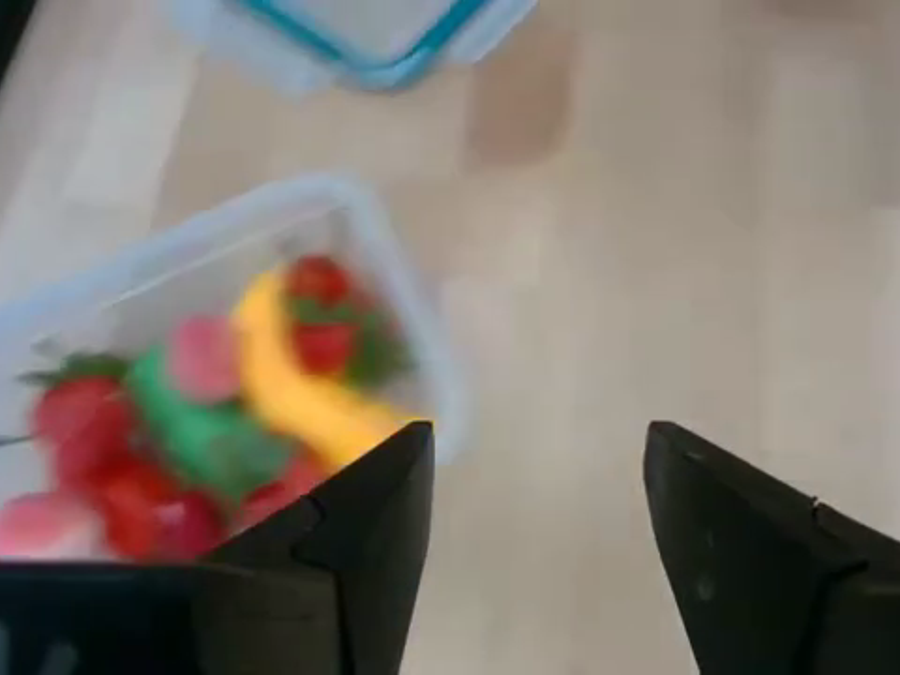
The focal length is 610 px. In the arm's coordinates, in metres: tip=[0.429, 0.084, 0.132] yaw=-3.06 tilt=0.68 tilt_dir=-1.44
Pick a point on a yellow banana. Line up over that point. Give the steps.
Yellow banana: pixel (302, 383)
Where the gripper would land: (530, 506)
Offset right in the image ~ -0.081 m
Offset up in the image ~ 0.041 m
Image right, in the arm's axes = (cos(yaw), sin(yaw)) = (cos(-3.06), sin(-3.06)) = (-0.997, -0.082)
Image up, in the arm's axes = (-sin(yaw), cos(yaw)) = (0.082, -0.997)
Move = offset right * image right + offset up * image up = -0.081 * (-0.997, -0.082) + 0.041 * (0.082, -0.997) = (0.084, -0.034) m
Target = tip + move = (0.429, 0.084) + (0.084, -0.034) = (0.513, 0.050) m
Distance to move = sqrt(0.084**2 + (-0.034)**2) = 0.091 m
Lined up already (within 0.02 m)? 0.091 >= 0.02, so no
